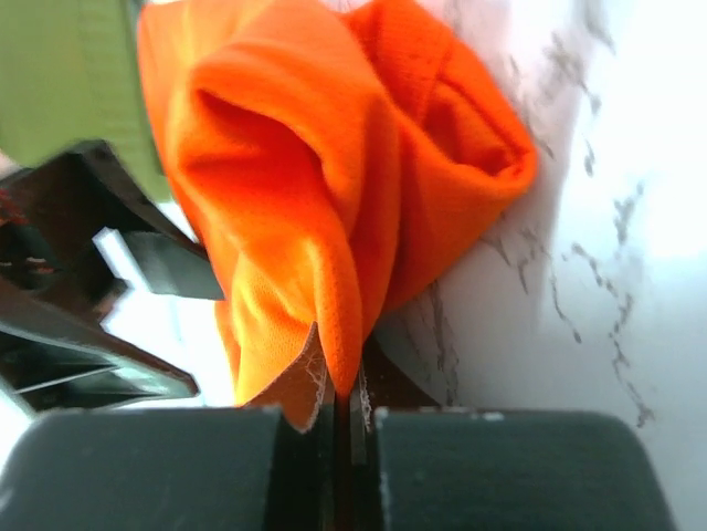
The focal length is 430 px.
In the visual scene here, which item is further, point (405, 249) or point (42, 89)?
point (42, 89)

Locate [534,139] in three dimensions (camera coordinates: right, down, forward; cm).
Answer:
(3.3, -2.3, 7.8)

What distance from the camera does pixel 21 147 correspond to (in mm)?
414

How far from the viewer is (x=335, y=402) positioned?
8.0cm

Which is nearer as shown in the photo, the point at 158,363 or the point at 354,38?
the point at 354,38

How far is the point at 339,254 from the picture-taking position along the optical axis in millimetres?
92

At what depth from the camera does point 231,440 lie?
1.28 inches

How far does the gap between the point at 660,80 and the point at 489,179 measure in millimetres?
29

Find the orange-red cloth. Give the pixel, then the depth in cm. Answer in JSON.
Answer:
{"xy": [319, 199], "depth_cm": 9.2}

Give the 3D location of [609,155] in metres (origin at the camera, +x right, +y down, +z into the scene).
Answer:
(0.041, -0.017, 0.067)

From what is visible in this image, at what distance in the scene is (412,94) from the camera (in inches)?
3.55

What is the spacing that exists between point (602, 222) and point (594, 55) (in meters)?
0.026

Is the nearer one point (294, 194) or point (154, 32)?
point (294, 194)

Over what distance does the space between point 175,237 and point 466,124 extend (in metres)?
0.208

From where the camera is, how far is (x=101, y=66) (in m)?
0.428

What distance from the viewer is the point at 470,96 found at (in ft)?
0.272

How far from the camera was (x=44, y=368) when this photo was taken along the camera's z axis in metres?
0.201

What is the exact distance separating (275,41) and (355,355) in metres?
0.068
